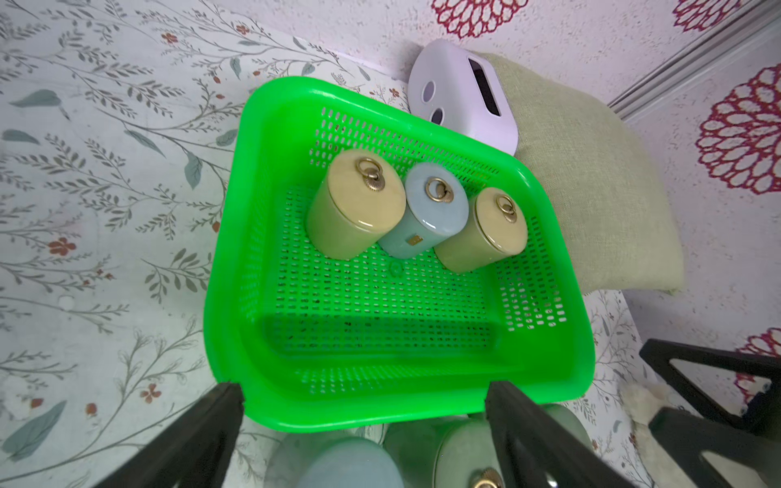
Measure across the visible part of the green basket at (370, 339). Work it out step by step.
Physical size: about 26.3 cm
Opposite edges: (370, 99), (408, 420)
Size in the image = sqrt((408 - 370)^2 + (420 - 99)^2) = 323 px
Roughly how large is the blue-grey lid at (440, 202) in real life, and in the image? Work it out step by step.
Physical size: about 7.6 cm
Opposite edges: (409, 171), (464, 226)
Size in the image = sqrt((464 - 409)^2 + (226 - 171)^2) = 78 px
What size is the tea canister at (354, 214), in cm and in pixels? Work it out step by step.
Physical size: about 10.6 cm
Opposite edges: (334, 258), (381, 157)
Size in the image = sqrt((381 - 334)^2 + (258 - 157)^2) = 111 px
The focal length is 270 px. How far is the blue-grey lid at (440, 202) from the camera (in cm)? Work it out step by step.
Depth = focal length * physical size / size in the image = 270 * 7.6 / 78 = 26.3 cm
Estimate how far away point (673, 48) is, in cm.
52.7
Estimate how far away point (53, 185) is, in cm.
22.2
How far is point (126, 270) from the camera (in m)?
0.223
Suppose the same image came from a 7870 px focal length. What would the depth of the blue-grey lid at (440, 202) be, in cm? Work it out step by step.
Depth = focal length * physical size / size in the image = 7870 * 7.6 / 78 = 766.8 cm
